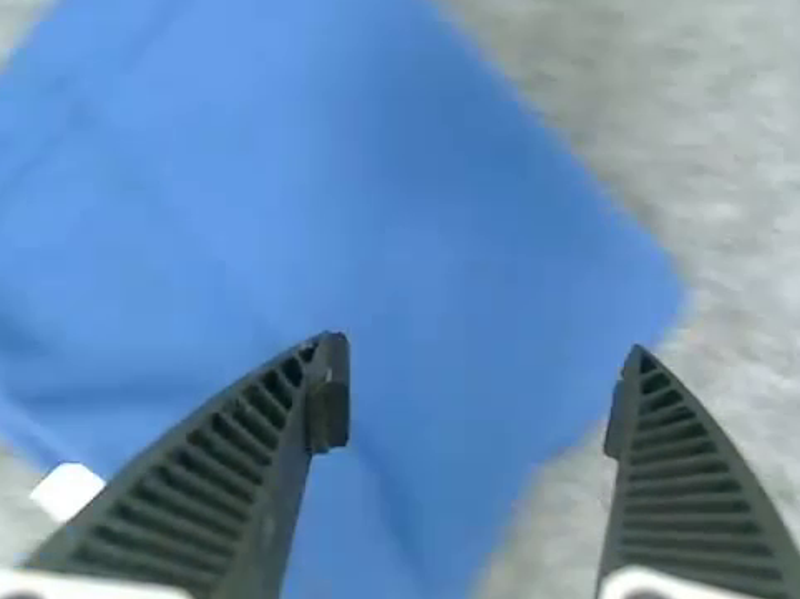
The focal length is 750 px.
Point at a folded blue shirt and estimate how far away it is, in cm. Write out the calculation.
Pixel: (287, 153)
Edge pixels: (18, 46), (526, 478)
Size in pixels = √((526 - 18)² + (478 - 46)²) = 667 px
Real size ≈ 17.6 cm
Depth = focal length · real size / size in pixels = 750 · 17.6 / 667 = 19.8 cm
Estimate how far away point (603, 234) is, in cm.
20.3
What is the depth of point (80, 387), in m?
0.196
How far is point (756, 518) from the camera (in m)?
0.086
